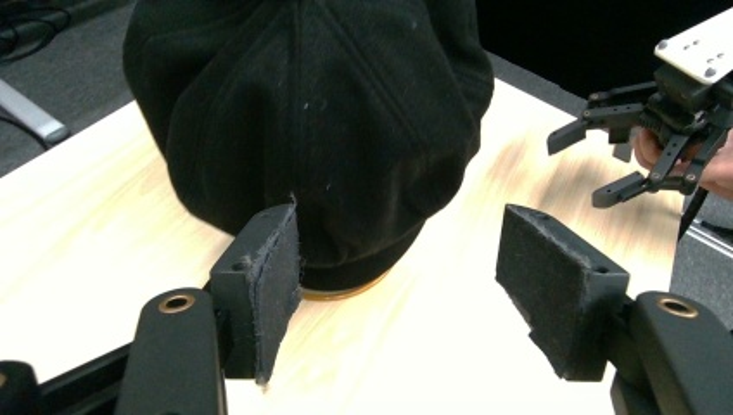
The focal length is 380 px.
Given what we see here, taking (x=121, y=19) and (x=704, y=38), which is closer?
(x=704, y=38)

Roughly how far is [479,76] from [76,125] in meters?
1.463

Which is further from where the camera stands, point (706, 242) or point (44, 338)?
point (706, 242)

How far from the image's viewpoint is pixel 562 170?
460 mm

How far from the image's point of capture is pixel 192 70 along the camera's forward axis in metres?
0.178

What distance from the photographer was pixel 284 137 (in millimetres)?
159

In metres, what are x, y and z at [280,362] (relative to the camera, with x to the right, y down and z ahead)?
(-0.070, 0.126, 0.305)

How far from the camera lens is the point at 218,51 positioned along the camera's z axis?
16.8 cm

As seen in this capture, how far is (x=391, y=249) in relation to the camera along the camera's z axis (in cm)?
30.0

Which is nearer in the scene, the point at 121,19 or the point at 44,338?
the point at 44,338

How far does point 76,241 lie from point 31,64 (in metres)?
1.514

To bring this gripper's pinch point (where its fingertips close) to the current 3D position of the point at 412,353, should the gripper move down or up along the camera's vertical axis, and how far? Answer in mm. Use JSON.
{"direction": "down", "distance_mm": 117}

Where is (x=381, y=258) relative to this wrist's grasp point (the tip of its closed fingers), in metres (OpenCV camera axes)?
(0.002, 0.034, 0.193)

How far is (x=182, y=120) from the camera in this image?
0.181m

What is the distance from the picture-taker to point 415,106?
0.550ft

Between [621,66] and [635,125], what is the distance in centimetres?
119.6

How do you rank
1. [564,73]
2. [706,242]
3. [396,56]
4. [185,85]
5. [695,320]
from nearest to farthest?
[695,320] < [396,56] < [185,85] < [706,242] < [564,73]

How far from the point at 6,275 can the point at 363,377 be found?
0.313 metres

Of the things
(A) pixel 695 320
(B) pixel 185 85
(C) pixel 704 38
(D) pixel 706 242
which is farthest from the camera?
(D) pixel 706 242

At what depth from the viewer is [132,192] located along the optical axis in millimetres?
372

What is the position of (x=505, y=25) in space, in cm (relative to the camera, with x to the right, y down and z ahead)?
(51.9, -68.4, 139.5)

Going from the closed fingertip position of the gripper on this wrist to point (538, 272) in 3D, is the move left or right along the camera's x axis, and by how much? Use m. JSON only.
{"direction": "right", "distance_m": 0.029}

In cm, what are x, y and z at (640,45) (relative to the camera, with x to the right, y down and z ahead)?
(89.0, -52.7, 121.0)

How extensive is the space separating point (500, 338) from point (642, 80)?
1383 millimetres

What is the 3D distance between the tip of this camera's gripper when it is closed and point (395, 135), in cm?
6.7

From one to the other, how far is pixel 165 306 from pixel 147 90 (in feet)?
0.535

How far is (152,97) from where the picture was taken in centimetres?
18.9
